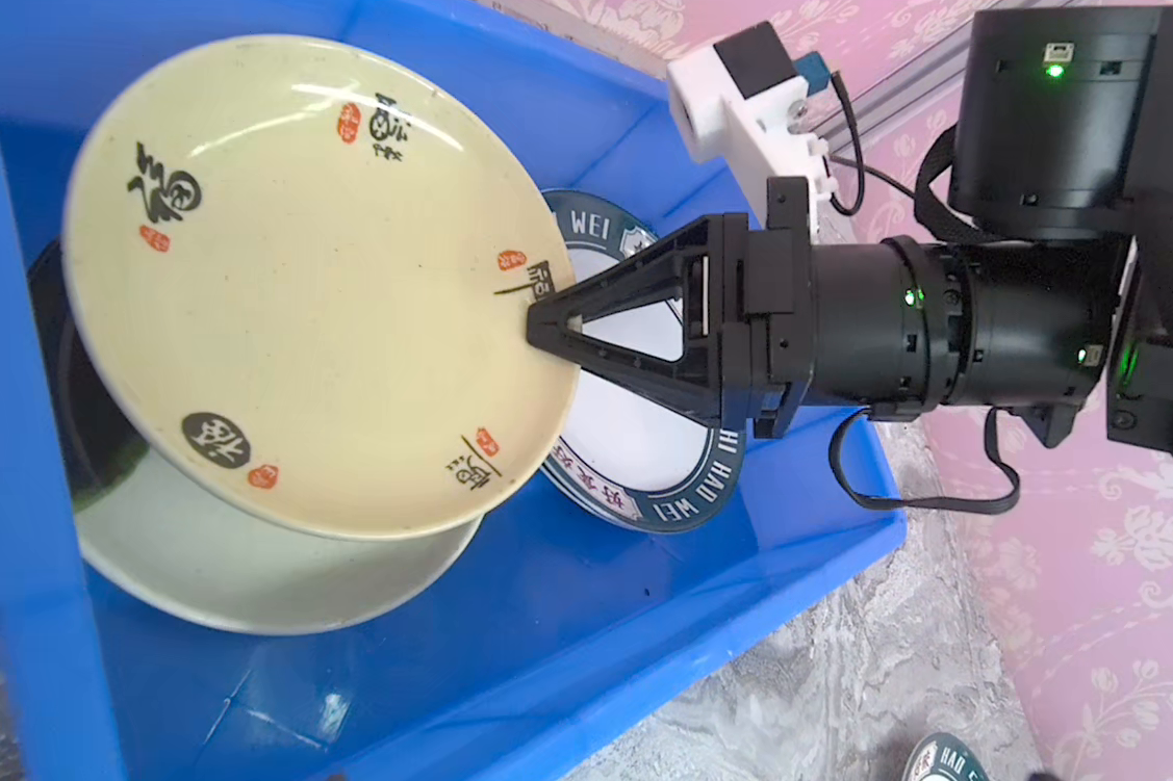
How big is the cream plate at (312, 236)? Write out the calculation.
Actual size ≈ 14.6 cm
Opposite edges: (146, 436), (499, 140)
Apparent size = √((499 − 146)² + (436 − 140)²) = 461 px
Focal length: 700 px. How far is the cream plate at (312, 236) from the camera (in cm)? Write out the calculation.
Depth = focal length × actual size ÷ apparent size = 700 × 14.6 ÷ 461 = 22.2 cm
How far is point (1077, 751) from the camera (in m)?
0.713
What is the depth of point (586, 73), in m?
0.301
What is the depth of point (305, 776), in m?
0.224
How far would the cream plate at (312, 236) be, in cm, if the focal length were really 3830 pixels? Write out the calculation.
Depth = focal length × actual size ÷ apparent size = 3830 × 14.6 ÷ 461 = 121.3 cm
